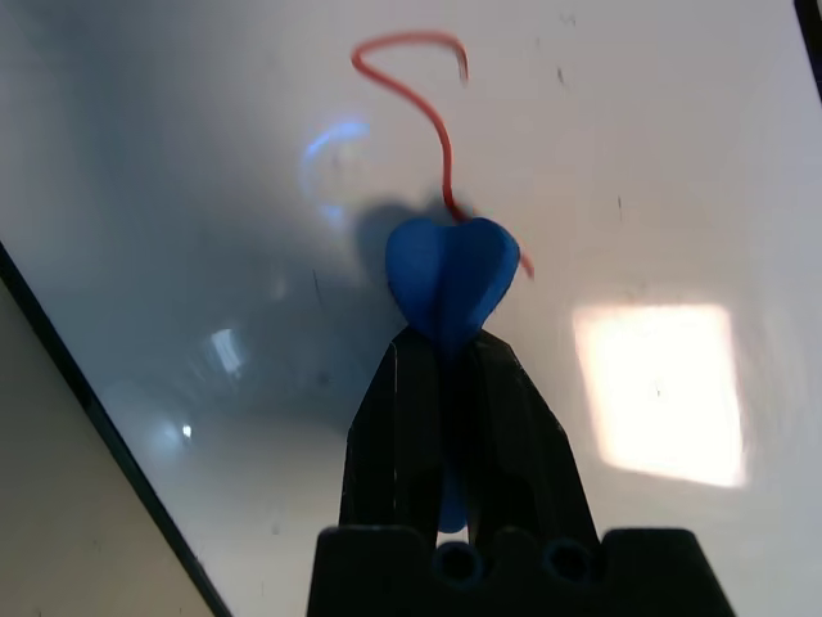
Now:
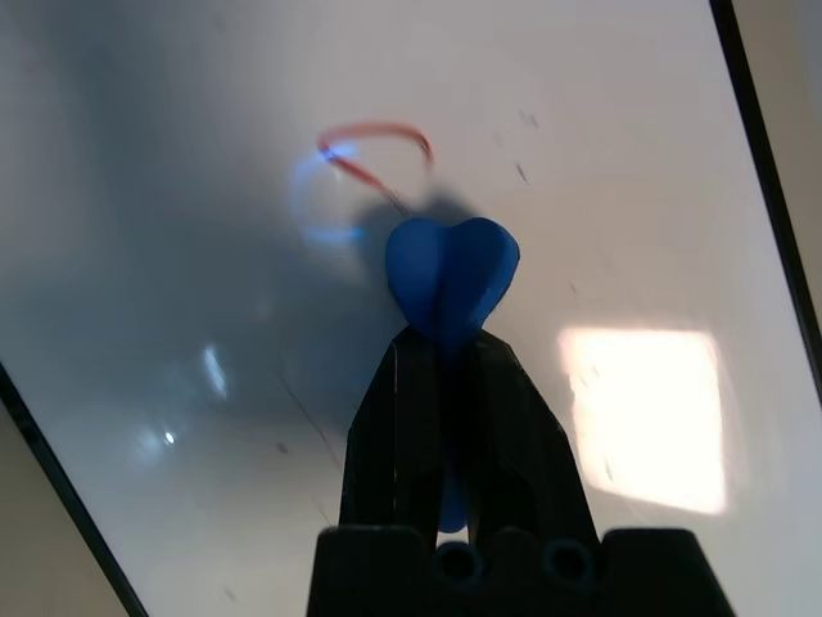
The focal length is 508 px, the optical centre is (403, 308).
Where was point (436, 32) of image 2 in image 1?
out of view
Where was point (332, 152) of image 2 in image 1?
[364, 62]
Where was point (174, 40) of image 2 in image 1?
out of view
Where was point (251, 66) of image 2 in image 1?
out of view
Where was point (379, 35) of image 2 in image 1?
out of view
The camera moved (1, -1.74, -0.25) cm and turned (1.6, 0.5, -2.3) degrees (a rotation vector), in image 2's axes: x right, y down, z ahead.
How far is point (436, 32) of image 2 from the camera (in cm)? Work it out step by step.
Match in image 1: out of view, so can't triangulate
Depth by eye ≈ 12.2 cm
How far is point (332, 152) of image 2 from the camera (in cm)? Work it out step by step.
Match in image 1: (364, 62)
Lens distortion: small
With the camera's turn undone = (364, 62) rotated by (-1.6, -0.5, 2.3) degrees = (370, 78)
Disparity in y = 78 - 152 = -74 px
Pixels from centre = 78 - 308 = -230 px
Depth = (focal length · move down - pixels from centre · move ahead) / disparity = (508 · (-1.74) - (-230) · (-0.25)) / (-74) = (-883.92 - 57.5) / (-74) = -941.42 / (-74) = 12.7 cm
